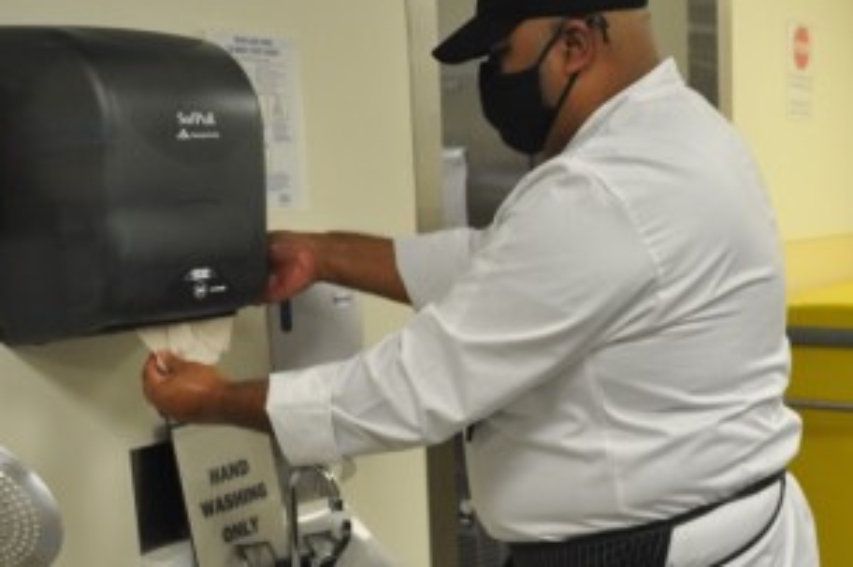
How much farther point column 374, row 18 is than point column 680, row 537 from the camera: 46cm.
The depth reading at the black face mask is 229cm.
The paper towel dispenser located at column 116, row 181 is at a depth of 210cm.
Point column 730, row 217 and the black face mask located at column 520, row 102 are 30cm apart.
